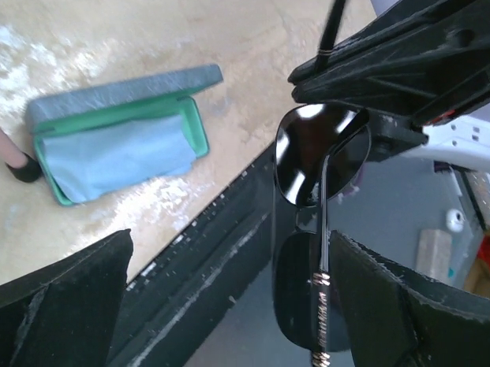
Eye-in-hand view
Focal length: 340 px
What does the light blue cloth measure lengthwise?
Answer: 13.6 centimeters
Is the width of the light blue cloth above 7.3 centimeters?
Answer: No
I want to know how far the light blue cloth is from the camera.
Answer: 31.5 centimeters
